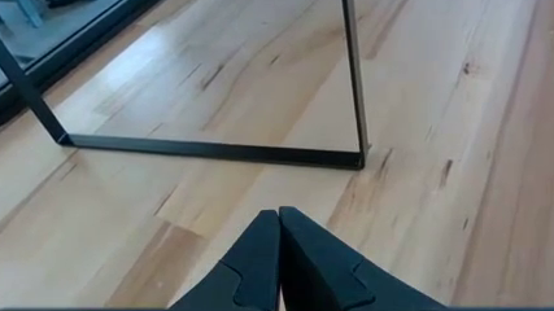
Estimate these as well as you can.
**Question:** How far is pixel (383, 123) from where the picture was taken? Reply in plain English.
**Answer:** Approximately 8.8in.

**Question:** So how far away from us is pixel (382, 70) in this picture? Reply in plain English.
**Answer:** 10.1in, roughly.

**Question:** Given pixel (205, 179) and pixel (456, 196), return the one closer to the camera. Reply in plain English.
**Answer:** Pixel (456, 196) is closer.

